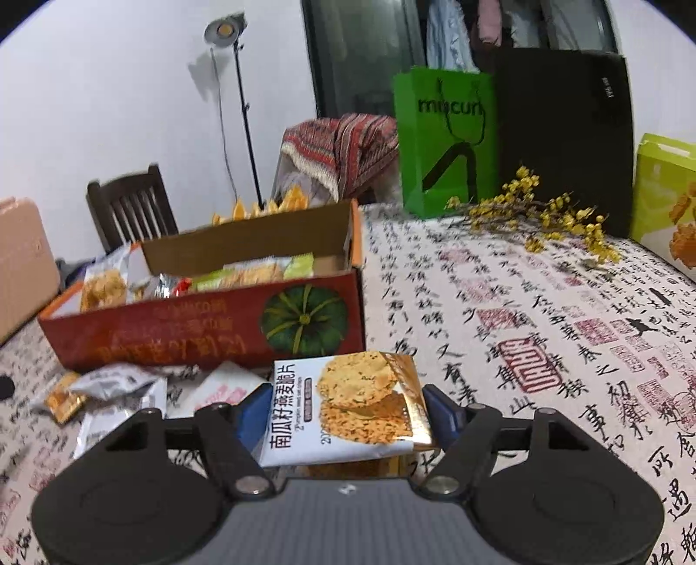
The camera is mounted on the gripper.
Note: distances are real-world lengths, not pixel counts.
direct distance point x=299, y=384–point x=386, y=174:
44.8 inches
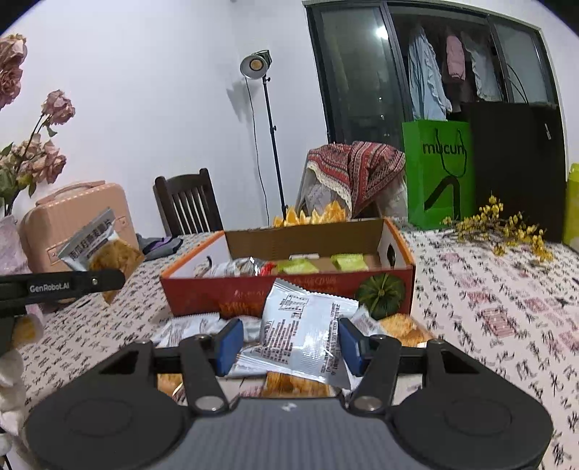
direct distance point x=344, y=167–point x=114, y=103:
41.1 inches
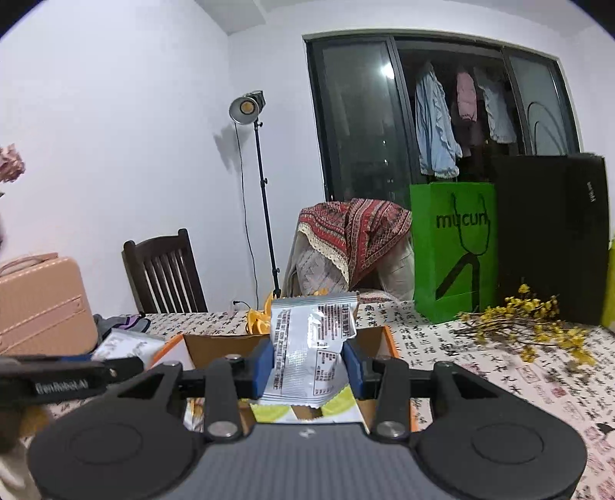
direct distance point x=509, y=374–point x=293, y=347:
14.0 inches
